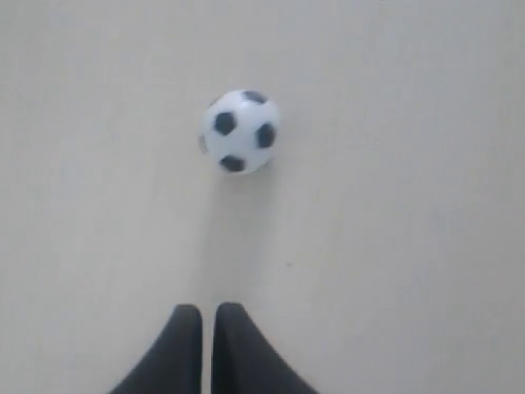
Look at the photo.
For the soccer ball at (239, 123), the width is 0.030 metres.
